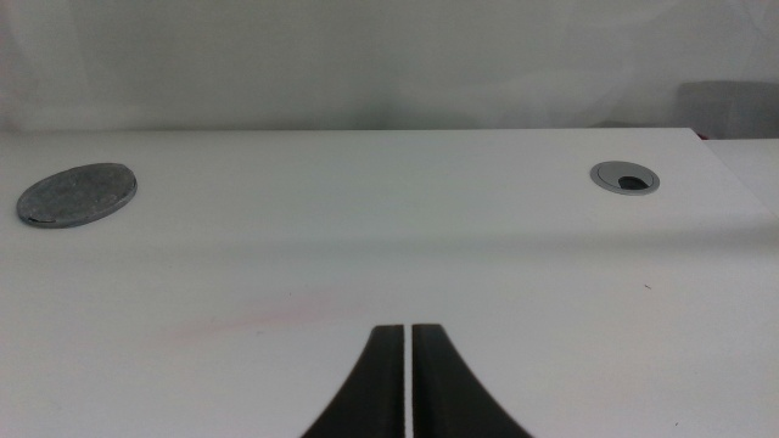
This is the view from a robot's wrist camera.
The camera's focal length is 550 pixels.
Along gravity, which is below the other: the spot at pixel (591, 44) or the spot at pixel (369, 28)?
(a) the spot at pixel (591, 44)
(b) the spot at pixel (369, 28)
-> a
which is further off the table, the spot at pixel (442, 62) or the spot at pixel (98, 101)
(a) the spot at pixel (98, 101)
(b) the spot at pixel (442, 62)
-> b
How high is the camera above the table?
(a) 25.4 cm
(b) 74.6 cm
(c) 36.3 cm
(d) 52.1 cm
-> a
